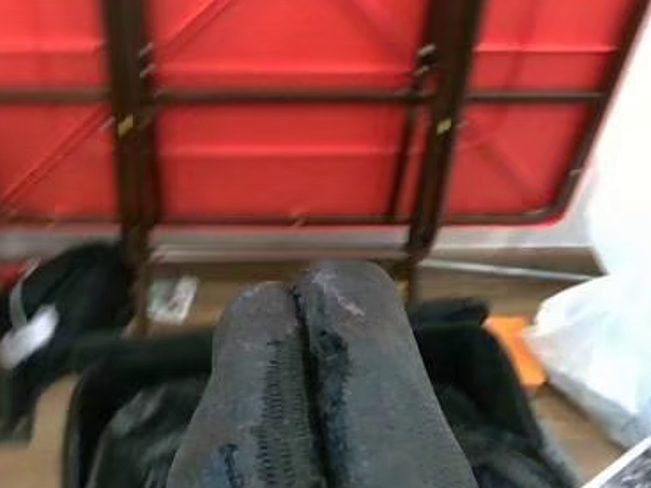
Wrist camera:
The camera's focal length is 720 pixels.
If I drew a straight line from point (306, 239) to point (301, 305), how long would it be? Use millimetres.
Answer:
980
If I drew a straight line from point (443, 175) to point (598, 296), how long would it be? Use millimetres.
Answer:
311
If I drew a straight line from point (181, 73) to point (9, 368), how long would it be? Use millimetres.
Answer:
502
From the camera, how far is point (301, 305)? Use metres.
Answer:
0.088
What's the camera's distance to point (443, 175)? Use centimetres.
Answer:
92.9
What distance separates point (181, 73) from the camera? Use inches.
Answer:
33.8
